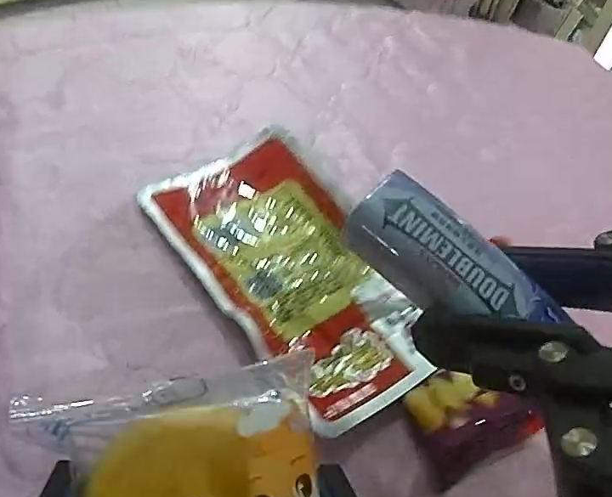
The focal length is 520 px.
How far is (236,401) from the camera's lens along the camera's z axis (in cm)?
11.6

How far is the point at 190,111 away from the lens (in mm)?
300

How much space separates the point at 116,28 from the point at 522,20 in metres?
2.038

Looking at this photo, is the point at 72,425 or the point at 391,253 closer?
the point at 72,425

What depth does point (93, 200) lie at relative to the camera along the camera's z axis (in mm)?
239

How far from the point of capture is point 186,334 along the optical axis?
203mm

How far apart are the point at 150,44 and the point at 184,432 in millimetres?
318

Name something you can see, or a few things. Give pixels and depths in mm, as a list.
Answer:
- pink counter (35, 209): 227 mm
- purple packet (467, 430): 198 mm

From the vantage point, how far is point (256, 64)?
0.350 m

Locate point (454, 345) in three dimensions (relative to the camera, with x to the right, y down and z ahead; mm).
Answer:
(43, 26, 143)

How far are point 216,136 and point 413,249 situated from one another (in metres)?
0.170

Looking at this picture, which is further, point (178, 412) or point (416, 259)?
point (416, 259)

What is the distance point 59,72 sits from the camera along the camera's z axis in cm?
30.6

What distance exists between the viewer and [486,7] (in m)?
1.745

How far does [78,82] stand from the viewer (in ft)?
0.986

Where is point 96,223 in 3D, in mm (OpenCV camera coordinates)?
(-97, -14, 230)

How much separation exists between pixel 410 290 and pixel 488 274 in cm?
2.5

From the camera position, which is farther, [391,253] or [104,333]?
[104,333]
